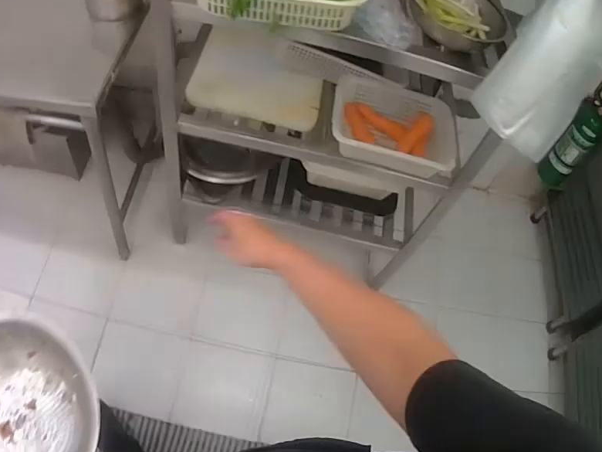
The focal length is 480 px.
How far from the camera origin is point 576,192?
6.246 feet

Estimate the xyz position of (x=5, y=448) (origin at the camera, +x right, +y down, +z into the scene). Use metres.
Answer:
(-0.400, 0.334, 0.535)

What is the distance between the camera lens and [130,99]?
182.1cm

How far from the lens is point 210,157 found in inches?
57.44

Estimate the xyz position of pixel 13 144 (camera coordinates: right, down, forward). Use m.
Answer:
(-0.764, -0.221, 1.096)

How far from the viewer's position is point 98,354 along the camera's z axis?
5.412ft

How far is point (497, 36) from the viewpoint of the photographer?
0.919 m

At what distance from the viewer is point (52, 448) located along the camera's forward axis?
548mm

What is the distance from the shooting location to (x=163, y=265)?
1752mm

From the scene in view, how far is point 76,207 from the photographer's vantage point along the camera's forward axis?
5.678 feet

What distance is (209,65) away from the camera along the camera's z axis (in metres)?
1.190

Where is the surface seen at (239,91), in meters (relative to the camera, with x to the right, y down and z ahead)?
(-0.150, -0.344, 1.183)

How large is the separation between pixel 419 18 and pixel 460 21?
9.2 cm
